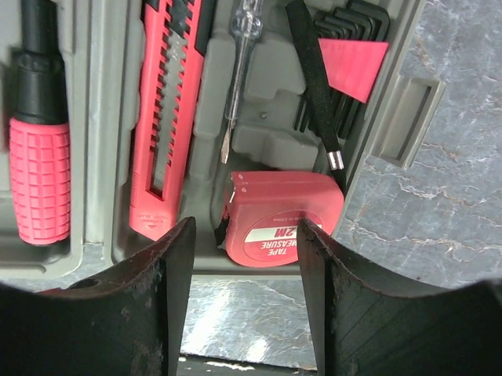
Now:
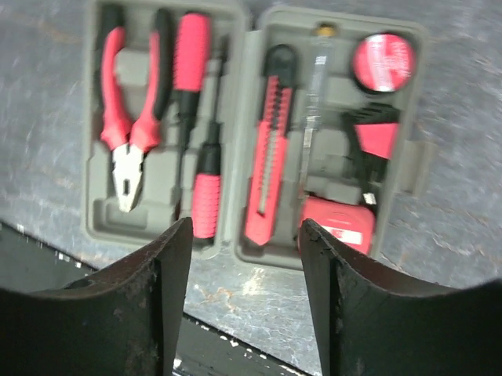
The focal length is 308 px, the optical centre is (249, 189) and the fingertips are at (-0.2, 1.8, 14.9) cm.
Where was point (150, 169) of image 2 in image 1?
out of view
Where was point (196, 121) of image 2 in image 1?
out of view
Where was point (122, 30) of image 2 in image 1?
out of view
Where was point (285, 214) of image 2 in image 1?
[198, 190]
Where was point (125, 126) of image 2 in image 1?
out of view
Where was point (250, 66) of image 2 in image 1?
out of view
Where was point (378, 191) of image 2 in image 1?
[348, 149]
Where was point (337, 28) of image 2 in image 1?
out of view
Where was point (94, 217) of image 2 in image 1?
out of view
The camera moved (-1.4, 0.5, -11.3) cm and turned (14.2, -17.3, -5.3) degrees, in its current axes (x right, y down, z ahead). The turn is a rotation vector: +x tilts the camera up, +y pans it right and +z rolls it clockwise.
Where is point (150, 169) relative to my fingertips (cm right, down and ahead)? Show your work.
Same point in image 1: out of view, so can't triangulate
Estimated depth ≈ 25.2 cm
Right of the camera = (x − centre x) × depth ÷ focal length = (150 − 249) × 25.2 ÷ 308 = -8.1 cm
Down from the camera = (y − centre y) × depth ÷ focal length = (169 − 189) × 25.2 ÷ 308 = -1.6 cm
From the fingertips = (right, down, depth) − fingertips = (-8.1, -1.6, 25.2) − (-0.2, 1.8, 14.9) = (-7.9, -3.4, 10.3) cm
Between the fingers? no
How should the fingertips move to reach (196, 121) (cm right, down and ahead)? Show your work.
Same point in image 1: out of view, so can't triangulate
Estimated depth ≈ 24.2 cm
Right of the camera = (x − centre x) × depth ÷ focal length = (196 − 249) × 24.2 ÷ 308 = -4.2 cm
Down from the camera = (y − centre y) × depth ÷ focal length = (121 − 189) × 24.2 ÷ 308 = -5.3 cm
From the fingertips = (right, down, depth) − fingertips = (-4.2, -5.3, 24.2) − (-0.2, 1.8, 14.9) = (-4.0, -7.1, 9.3) cm
Between the fingers? no
